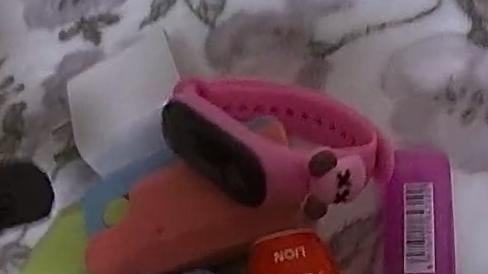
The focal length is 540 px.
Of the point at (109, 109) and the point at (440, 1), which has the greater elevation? The point at (109, 109).
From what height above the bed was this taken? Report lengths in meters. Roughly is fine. 0.14 meters.
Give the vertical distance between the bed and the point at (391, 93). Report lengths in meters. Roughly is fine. 0.00 meters.
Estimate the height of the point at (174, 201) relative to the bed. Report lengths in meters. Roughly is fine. 0.02 meters.
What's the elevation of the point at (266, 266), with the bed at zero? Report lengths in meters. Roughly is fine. 0.02 meters.
